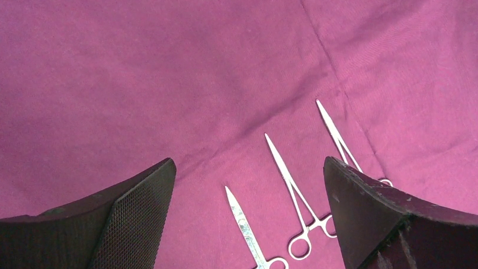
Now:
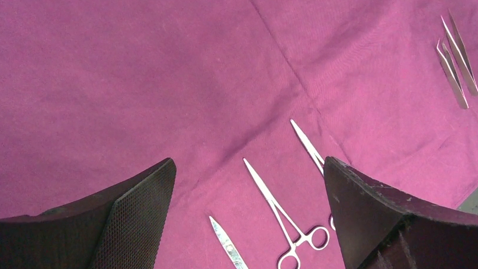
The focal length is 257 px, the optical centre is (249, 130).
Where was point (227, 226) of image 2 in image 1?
[242, 199]
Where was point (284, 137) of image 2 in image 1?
[307, 117]
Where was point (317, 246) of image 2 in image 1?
[331, 233]
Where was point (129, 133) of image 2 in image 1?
[156, 94]
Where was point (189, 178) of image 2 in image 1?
[209, 146]
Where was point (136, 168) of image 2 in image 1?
[160, 130]
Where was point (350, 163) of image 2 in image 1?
[374, 153]
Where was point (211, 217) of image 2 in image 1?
[227, 188]
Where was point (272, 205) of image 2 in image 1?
[289, 186]
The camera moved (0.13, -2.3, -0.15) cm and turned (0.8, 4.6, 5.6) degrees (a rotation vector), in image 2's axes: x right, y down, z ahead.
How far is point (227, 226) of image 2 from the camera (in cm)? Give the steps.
Match in image 1: (242, 199)
Lens distortion: small
With the camera's turn undone = (242, 199) rotated by (-0.8, -4.6, -5.6) degrees = (228, 205)
Disparity in y = 205 - 226 = -21 px
Pixels from centre = 205 - 130 = 75 px
Depth = (focal length * move down - pixels from centre * move ahead) / disparity = (257 * (-2.3) - 75 * (-0.15)) / (-21) = (-591.1 - (-11.25)) / (-21) = -579.85 / (-21) = 27.6 cm
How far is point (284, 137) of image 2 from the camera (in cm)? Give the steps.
Match in image 1: (307, 117)
Lens distortion: small
With the camera's turn undone = (307, 117) rotated by (-0.8, -4.6, -5.6) degrees = (284, 116)
Disparity in y = 116 - 137 = -21 px
Pixels from centre = 116 - 130 = -14 px
Depth = (focal length * move down - pixels from centre * move ahead) / disparity = (257 * (-2.3) - (-14) * (-0.15)) / (-21) = (-591.1 - 2.1) / (-21) = -593.2 / (-21) = 28.2 cm
